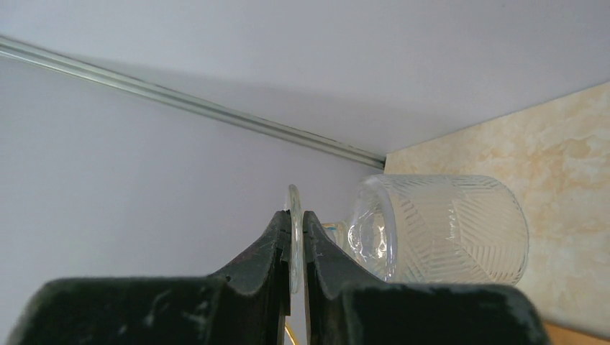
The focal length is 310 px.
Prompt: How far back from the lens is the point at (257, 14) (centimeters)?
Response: The distance from the camera to the point at (257, 14) is 41.3 centimeters.

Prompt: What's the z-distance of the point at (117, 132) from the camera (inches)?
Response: Along the camera's viewing axis, the point at (117, 132) is 27.5 inches out.

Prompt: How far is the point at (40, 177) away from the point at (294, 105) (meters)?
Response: From the point at (40, 177) to the point at (294, 105) it is 0.554 meters.

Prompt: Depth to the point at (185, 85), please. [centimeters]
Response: The distance from the camera to the point at (185, 85) is 67.8 centimeters.

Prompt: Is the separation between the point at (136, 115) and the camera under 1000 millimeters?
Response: Yes.

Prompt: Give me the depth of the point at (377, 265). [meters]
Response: The point at (377, 265) has a depth from the camera of 0.148 meters.

